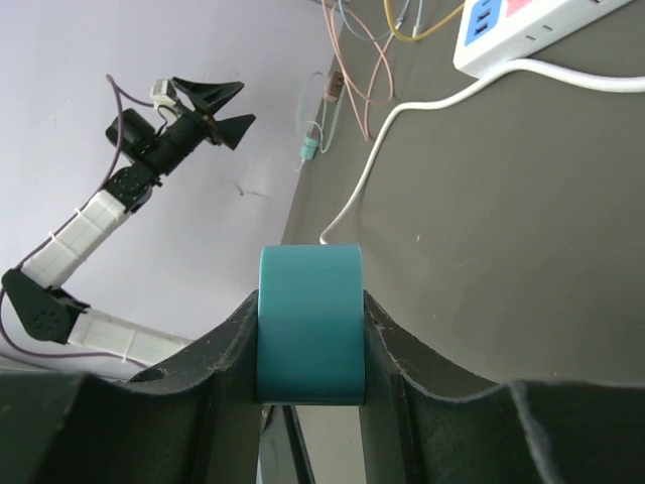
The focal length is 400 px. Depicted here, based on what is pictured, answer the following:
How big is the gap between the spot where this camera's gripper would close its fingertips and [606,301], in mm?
139

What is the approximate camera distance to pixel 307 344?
11.5 cm

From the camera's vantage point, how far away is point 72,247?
2.086 feet

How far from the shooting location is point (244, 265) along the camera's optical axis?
997 millimetres

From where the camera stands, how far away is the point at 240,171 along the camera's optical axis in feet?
3.067

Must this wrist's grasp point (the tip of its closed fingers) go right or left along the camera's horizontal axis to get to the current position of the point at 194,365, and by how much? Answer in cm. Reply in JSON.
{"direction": "left", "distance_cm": 2.3}

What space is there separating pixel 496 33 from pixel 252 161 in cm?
73.2

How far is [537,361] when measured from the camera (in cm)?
20.8

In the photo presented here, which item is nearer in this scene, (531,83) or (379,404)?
(379,404)

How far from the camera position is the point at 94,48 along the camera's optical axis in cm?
80.6

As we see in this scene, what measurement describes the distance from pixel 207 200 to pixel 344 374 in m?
0.882

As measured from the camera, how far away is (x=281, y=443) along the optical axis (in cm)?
58.0

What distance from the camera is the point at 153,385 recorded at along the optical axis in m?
0.063

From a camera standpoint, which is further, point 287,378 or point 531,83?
point 531,83

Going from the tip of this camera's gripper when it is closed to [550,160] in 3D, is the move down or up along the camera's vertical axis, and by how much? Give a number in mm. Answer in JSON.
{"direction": "up", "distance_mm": 70}

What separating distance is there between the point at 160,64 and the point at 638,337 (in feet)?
3.055

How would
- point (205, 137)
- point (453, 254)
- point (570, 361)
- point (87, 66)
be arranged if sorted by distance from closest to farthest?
1. point (570, 361)
2. point (453, 254)
3. point (205, 137)
4. point (87, 66)

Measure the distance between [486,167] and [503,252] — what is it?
70 millimetres

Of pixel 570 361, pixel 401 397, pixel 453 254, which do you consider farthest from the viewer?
pixel 453 254

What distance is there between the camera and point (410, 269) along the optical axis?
1.161 ft

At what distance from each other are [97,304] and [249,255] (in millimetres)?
380

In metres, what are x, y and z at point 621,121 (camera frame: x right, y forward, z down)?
(0.149, 0.194, -0.062)

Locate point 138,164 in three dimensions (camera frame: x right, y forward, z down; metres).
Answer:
(-0.308, 0.657, -0.135)

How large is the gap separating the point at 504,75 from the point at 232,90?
1.657ft

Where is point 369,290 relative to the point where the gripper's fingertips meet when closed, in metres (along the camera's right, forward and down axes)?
(0.054, 0.274, 0.029)

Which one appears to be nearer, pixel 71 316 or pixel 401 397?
pixel 401 397

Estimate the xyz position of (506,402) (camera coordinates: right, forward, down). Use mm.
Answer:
(18, 39, 16)
